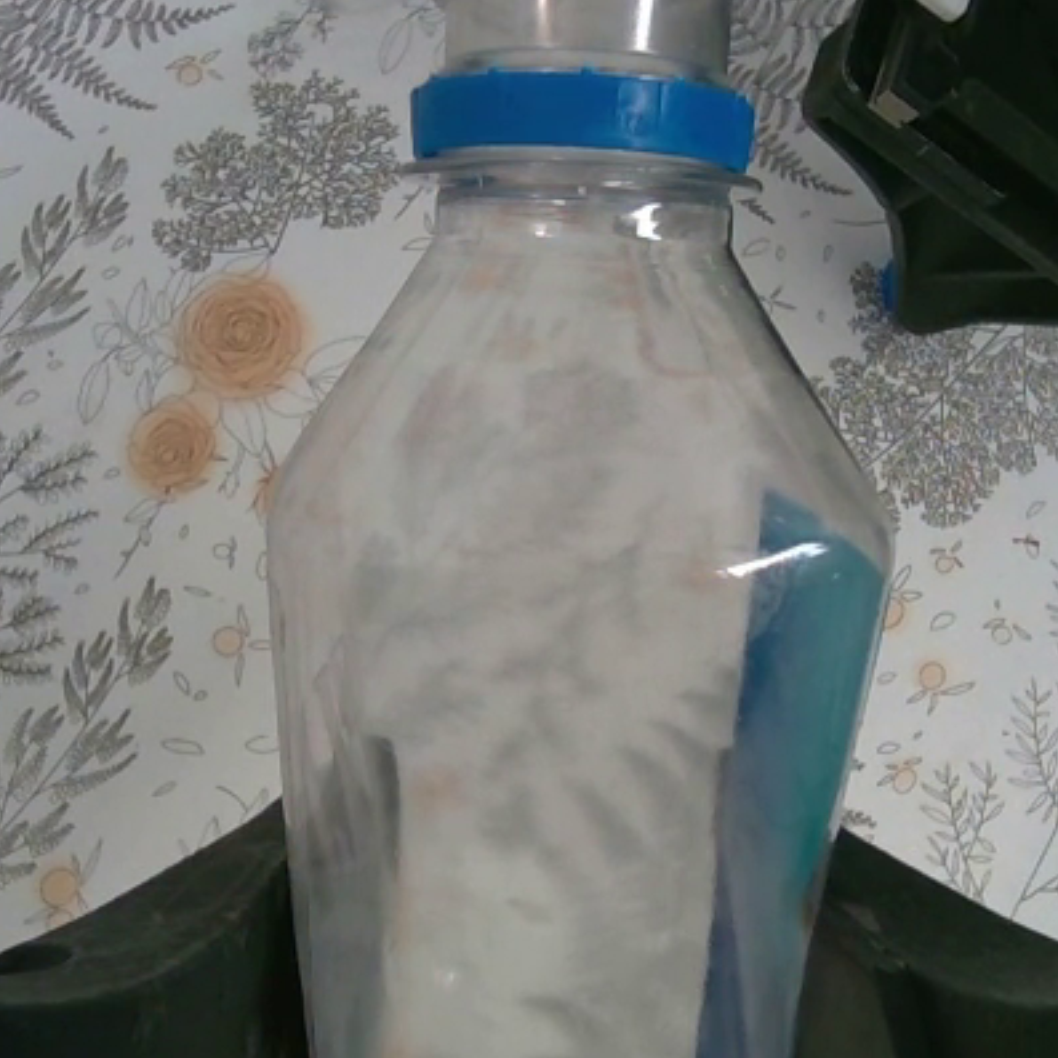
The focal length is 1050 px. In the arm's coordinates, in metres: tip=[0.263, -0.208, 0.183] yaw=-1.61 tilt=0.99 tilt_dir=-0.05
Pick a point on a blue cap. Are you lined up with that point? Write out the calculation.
Blue cap: at (470, 110)
Where the gripper would land if it went straight down: (555, 765)
Error right in the image ≈ -0.007 m
Error up in the image ≈ 0.051 m
Image right, in the arm's axes = (cos(yaw), sin(yaw)) = (cos(-1.61), sin(-1.61)) = (-0.039, -0.999)
Image up, in the arm's axes = (-sin(yaw), cos(yaw)) = (0.999, -0.039)
Move = error right * image right + error up * image up = -0.007 * (-0.039, -0.999) + 0.051 * (0.999, -0.039) = (0.051, 0.005) m
Goal = tip + move = (0.263, -0.208) + (0.051, 0.005) = (0.314, -0.203) m
Distance to move = sqrt(0.051^2 + 0.005^2) = 0.051 m
Lined up (within 0.02 m)? 0.051 >= 0.02, so no
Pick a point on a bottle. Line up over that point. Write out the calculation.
Bottle: at (576, 531)
Where the gripper would land if it went straight down: (555, 765)
Error right in the image ≈ 0.001 m
Error up in the image ≈ 0.017 m
Image right, in the arm's axes = (cos(yaw), sin(yaw)) = (cos(-1.61), sin(-1.61)) = (-0.039, -0.999)
Image up, in the arm's axes = (-sin(yaw), cos(yaw)) = (0.999, -0.039)
Move = error right * image right + error up * image up = 0.001 * (-0.039, -0.999) + 0.017 * (0.999, -0.039) = (0.017, -0.002) m
Goal = tip + move = (0.263, -0.208) + (0.017, -0.002) = (0.280, -0.210) m
Distance to move = sqrt(0.017^2 + (-0.002)^2) = 0.017 m
Already lined up (within 0.02 m)? 0.017 < 0.02, so yes
